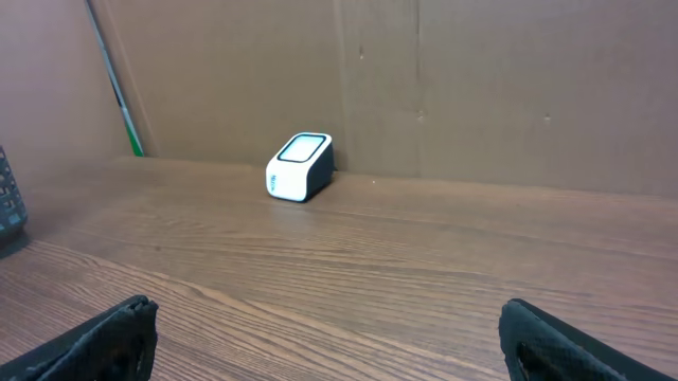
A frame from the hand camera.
* **the cardboard wall at column 478, row 86 z distance from camera:** 54.2 cm
* **viewer distance to the small white scanner at column 300, row 167:** 58.4 cm
* **3D distance between the cardboard wall at column 478, row 86 and the spot at column 387, row 351:** 42.9 cm
* **Euclidean the small white scanner at column 300, row 167–the spot at column 387, row 110:** 19.0 cm
* **the spot at column 516, row 324 or the spot at column 387, row 351 farther away:** the spot at column 387, row 351
